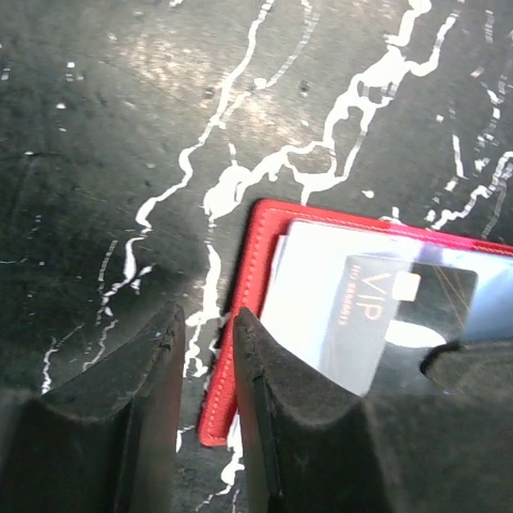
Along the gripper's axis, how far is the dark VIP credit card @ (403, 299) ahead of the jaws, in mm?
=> Something like 30 millimeters.
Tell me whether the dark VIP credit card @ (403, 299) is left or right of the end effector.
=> Right, no doubt.
